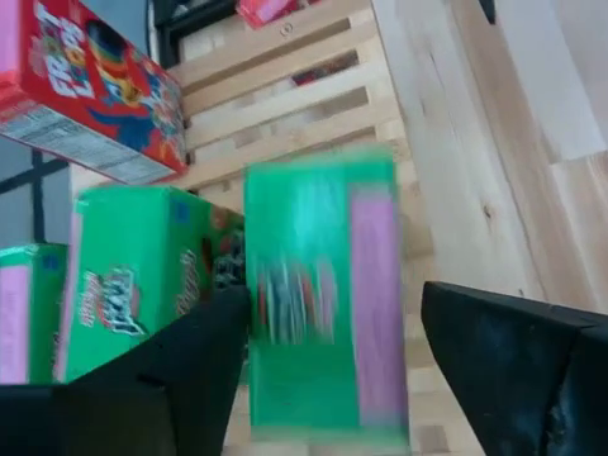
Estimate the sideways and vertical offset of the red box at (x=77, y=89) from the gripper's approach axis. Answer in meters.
left: 0.119 and up: 0.053
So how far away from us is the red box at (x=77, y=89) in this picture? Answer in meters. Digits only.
0.203
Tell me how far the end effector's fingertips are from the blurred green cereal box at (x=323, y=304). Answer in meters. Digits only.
0.003
